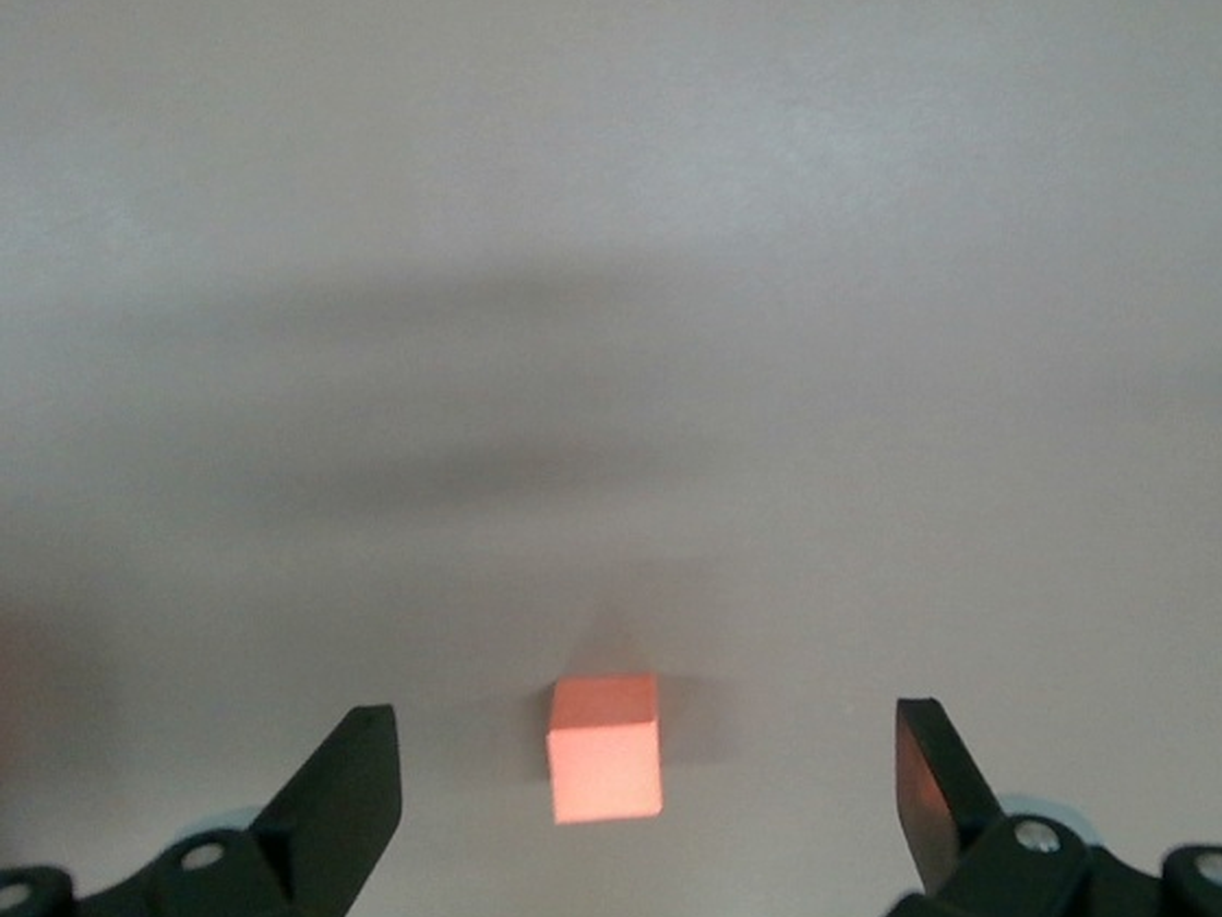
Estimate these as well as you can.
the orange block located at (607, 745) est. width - 65 mm.
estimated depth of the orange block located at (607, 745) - 486 mm.
